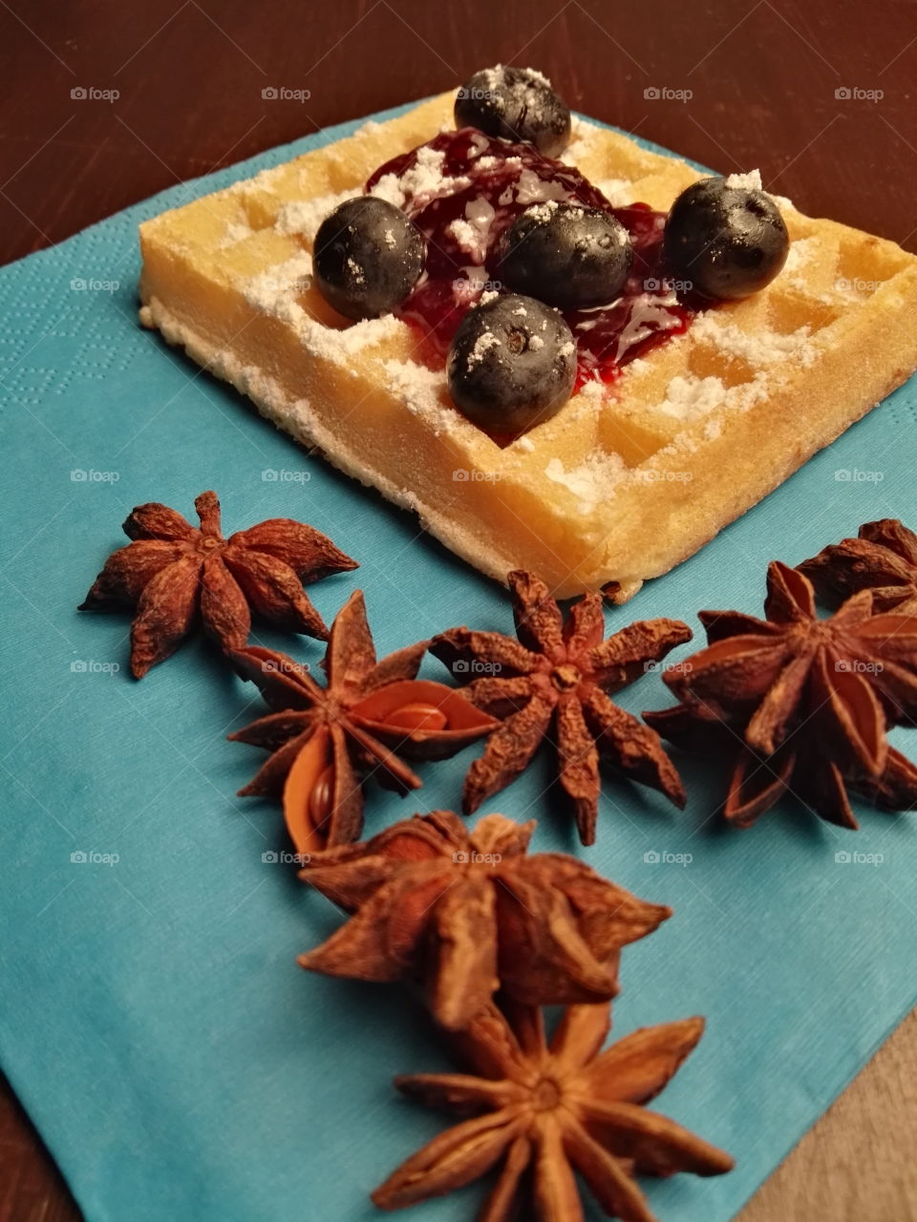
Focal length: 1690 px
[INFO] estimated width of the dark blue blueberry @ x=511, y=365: 1.5 cm
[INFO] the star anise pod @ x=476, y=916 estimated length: 3.0 cm
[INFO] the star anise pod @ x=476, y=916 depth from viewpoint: 14.1 cm
